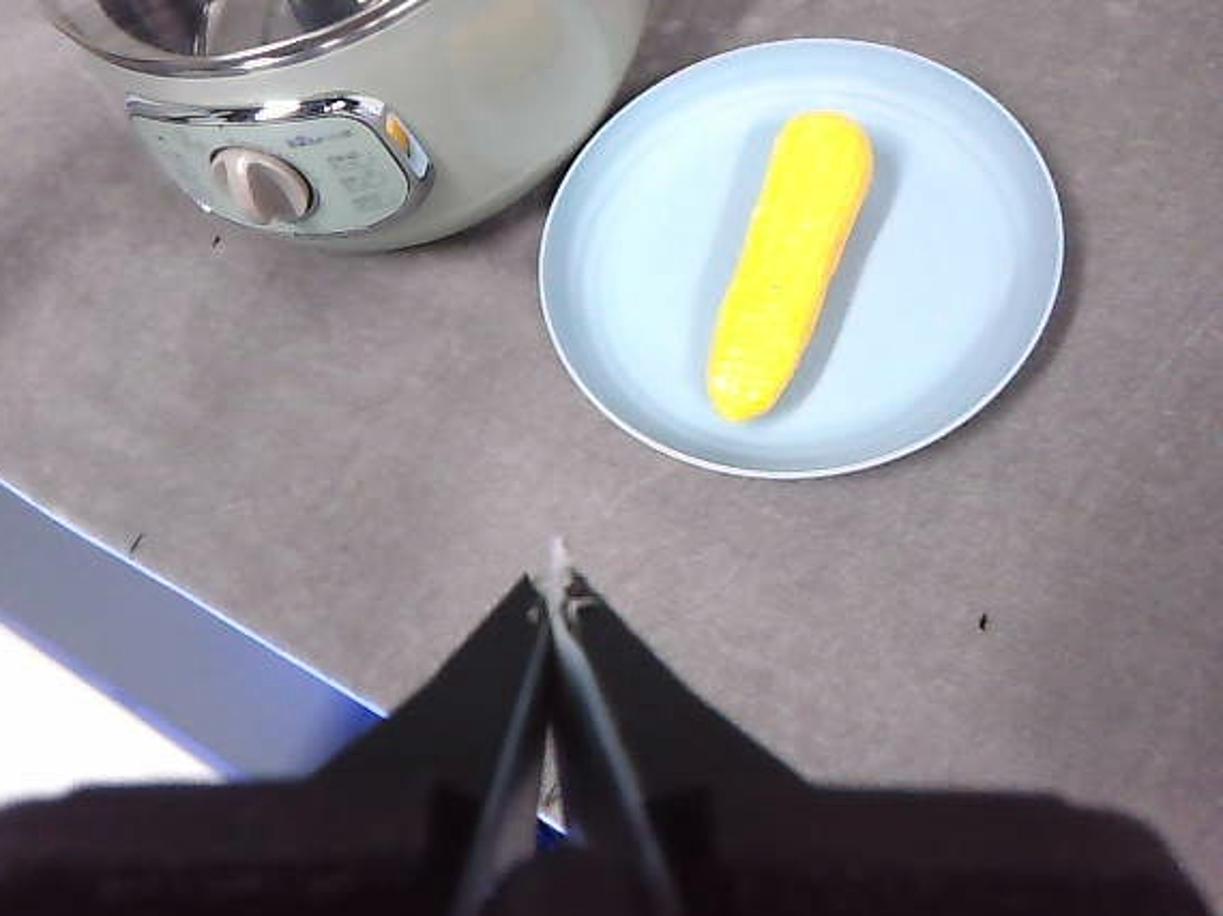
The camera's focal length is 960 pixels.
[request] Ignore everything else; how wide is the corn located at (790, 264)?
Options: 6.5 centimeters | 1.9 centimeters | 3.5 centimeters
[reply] 3.5 centimeters
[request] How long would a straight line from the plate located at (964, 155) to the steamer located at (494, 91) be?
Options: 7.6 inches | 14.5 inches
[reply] 7.6 inches
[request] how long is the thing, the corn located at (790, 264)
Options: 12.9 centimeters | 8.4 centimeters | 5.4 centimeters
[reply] 12.9 centimeters
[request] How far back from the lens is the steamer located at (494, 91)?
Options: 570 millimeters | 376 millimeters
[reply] 376 millimeters
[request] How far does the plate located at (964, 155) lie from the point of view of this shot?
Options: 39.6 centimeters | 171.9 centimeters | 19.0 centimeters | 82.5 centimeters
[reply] 39.6 centimeters
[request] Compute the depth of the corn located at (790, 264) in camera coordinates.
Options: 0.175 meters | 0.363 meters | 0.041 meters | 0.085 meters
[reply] 0.363 meters
